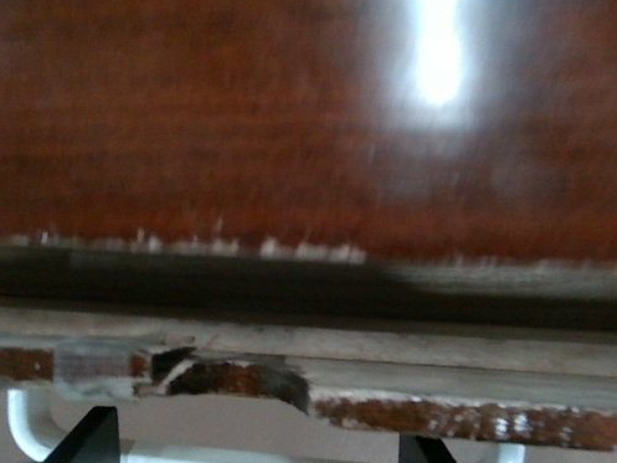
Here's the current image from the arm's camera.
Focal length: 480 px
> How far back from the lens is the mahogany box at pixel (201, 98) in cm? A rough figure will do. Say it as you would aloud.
ten centimetres
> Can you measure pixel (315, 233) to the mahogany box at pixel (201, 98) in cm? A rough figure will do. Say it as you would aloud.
four centimetres
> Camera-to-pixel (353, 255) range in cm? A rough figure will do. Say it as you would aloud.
ten centimetres
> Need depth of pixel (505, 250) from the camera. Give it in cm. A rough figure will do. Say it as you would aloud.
nine centimetres
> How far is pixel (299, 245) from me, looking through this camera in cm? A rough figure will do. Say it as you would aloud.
ten centimetres
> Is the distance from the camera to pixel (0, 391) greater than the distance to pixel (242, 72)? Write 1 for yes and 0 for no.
1
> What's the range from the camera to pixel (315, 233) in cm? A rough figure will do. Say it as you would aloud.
ten centimetres
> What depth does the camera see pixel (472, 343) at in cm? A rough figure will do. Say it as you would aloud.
ten centimetres
